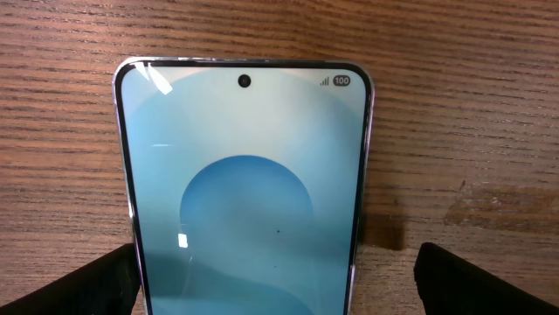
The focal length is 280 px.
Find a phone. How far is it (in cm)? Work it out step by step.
Position in the image: (245, 130)
Opposite edges: (127, 186), (362, 186)
Size in pixels = 362 − 127 = 235 px
Real size ≈ 7.5 cm
Depth = focal length × real size / size in pixels = 280 × 7.5 / 235 = 8.9 cm
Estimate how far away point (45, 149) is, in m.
0.087
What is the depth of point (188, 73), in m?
0.080
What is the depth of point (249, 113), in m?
0.083
